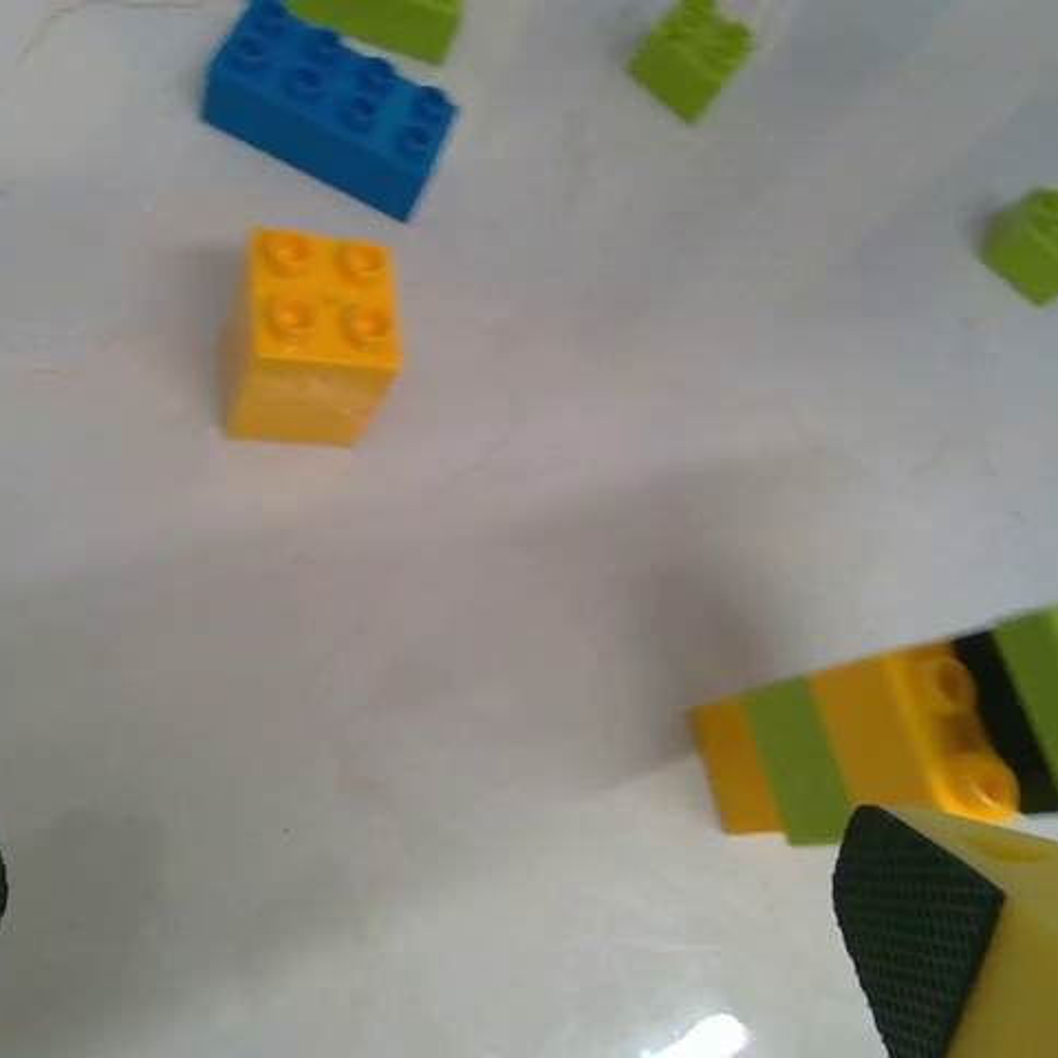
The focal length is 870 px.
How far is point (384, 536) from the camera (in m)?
0.209
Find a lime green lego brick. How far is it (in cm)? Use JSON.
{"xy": [1043, 243], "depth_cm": 32.1}
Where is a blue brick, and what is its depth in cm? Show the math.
Location: (327, 109)
Edges: (222, 51), (434, 159)
Apparent size = √((434 - 222)² + (159 - 51)²) = 238 px
Actual size ≈ 6.1 cm
Depth = focal length · actual size / apparent size = 870 · 6.1 / 238 = 22.3 cm
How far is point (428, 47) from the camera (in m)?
0.267
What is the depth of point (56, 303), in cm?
20.2
